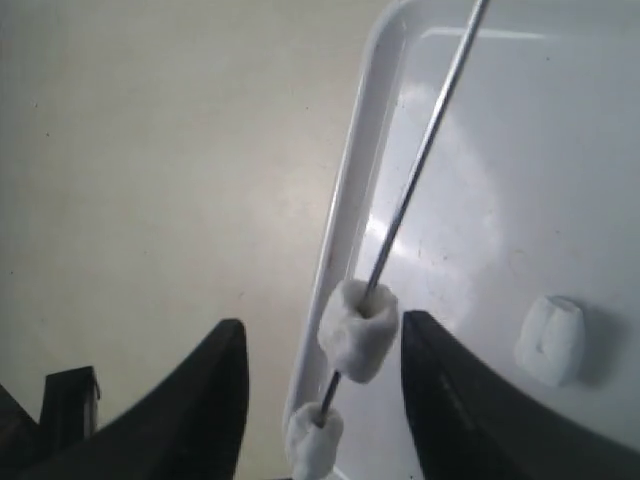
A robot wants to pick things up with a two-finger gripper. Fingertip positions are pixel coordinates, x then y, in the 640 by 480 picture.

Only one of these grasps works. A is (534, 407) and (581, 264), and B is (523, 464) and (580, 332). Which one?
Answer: A

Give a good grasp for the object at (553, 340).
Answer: [[498, 322], [622, 356]]

